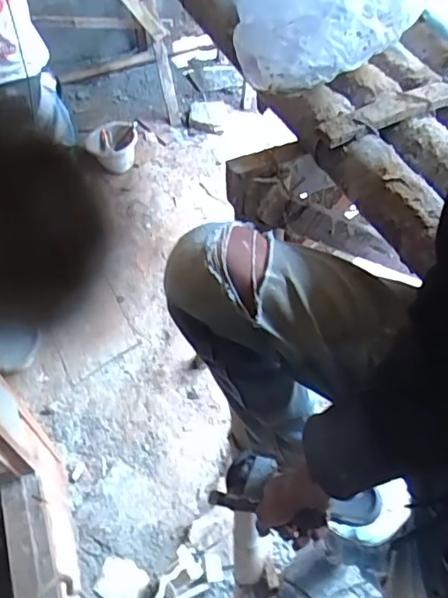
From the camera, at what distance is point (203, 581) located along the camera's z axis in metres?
1.65

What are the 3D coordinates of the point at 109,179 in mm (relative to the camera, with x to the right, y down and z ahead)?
(-544, -569, 2551)

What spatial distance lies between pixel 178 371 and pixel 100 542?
25.39 inches

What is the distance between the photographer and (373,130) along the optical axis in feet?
1.82

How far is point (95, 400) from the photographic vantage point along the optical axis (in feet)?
6.73

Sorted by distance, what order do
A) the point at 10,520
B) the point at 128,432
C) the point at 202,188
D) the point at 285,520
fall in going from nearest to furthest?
the point at 285,520
the point at 10,520
the point at 128,432
the point at 202,188

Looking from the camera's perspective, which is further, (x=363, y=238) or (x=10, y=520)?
(x=10, y=520)

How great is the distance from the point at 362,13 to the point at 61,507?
1.69m

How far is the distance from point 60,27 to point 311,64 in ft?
8.03

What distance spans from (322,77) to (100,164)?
213.4cm

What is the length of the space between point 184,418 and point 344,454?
150.1cm

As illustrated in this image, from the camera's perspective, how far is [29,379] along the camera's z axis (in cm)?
206.7

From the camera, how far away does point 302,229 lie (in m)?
0.63

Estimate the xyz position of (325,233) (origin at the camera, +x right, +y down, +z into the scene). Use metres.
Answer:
(0.121, -0.078, 0.651)

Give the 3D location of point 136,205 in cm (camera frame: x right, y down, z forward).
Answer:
(-40.7, -43.5, 251.0)

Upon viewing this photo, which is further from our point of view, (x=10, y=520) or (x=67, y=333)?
(x=67, y=333)

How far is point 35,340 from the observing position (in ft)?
6.97

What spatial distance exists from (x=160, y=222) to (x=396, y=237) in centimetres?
204.4

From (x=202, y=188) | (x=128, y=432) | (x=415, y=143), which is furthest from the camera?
(x=202, y=188)

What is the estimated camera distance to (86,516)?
1.76 m

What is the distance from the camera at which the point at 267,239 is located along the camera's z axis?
543mm

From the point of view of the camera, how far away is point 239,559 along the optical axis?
3.843ft
